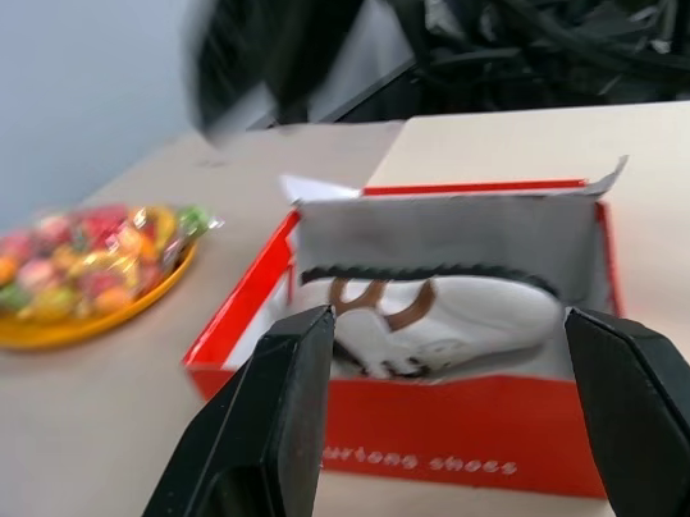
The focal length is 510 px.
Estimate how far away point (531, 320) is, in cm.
28.7
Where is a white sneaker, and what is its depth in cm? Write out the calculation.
Location: (405, 329)
Edge pixels: (429, 278), (431, 372)
Size in the image = √((431 - 429)² + (372 - 278)²) = 94 px
Physical size ≈ 5.5 cm
Distance = focal length × physical size / size in the image = 510 × 5.5 / 94 = 29.8 cm
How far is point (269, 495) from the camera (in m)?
0.062
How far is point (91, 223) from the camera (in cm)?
43.8
